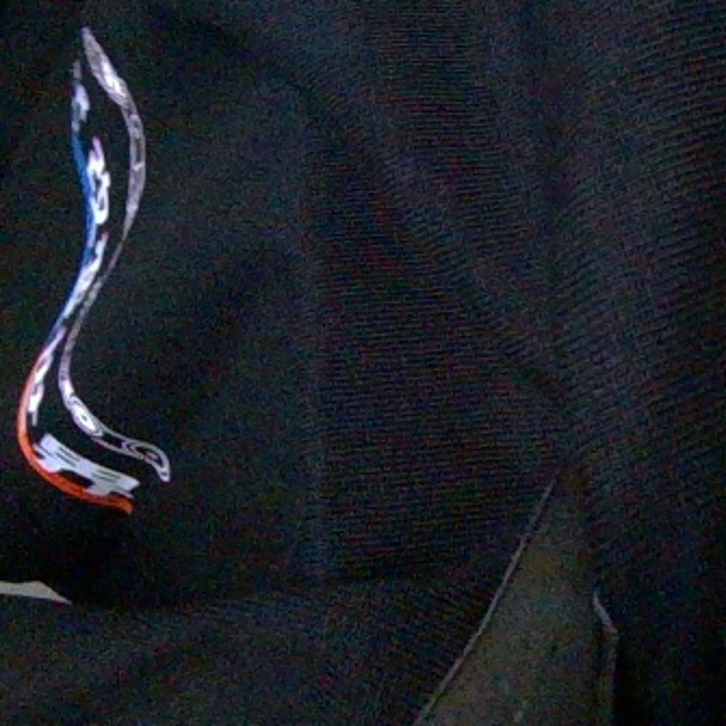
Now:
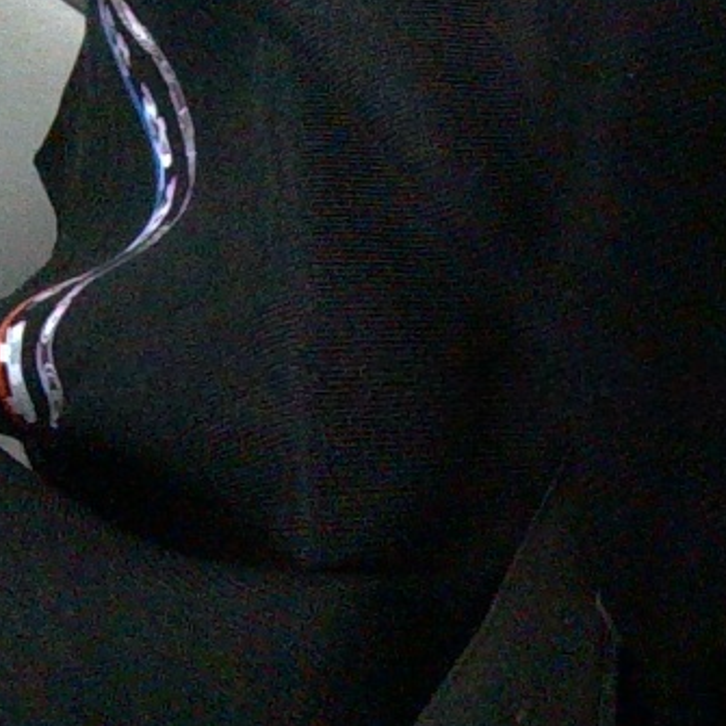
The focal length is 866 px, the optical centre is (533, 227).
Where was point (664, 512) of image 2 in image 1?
on the gripper
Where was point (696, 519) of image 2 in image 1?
on the gripper
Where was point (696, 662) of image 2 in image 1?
on the gripper
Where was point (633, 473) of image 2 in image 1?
on the gripper
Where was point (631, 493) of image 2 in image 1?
on the gripper
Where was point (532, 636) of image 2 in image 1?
on the gripper
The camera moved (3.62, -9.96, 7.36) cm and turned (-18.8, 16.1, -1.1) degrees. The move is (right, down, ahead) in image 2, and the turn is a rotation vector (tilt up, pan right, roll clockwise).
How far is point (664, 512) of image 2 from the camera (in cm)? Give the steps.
Same point in image 1: it moves with the camera, so can't triangulate
Depth ~ 7.2 cm
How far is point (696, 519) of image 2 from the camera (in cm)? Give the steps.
Same point in image 1: it moves with the camera, so can't triangulate
Depth ~ 7.1 cm
